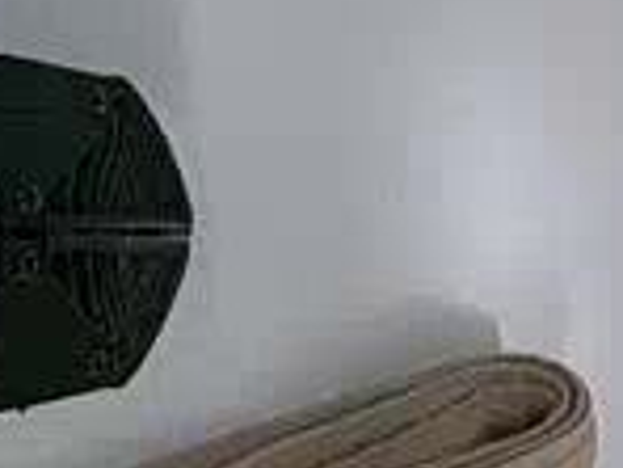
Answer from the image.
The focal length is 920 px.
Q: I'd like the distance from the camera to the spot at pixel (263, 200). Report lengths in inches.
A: Around 10 in.
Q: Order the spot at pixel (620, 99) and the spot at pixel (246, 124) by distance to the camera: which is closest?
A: The spot at pixel (246, 124).
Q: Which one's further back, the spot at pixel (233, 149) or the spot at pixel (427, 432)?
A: The spot at pixel (427, 432).
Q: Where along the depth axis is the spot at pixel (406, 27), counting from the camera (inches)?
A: Around 10 in.
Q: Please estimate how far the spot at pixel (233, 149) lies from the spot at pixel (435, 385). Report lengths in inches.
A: Around 4 in.
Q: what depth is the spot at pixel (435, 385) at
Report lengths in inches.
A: Around 12 in.
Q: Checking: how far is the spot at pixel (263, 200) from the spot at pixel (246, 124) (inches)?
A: Around 1 in.
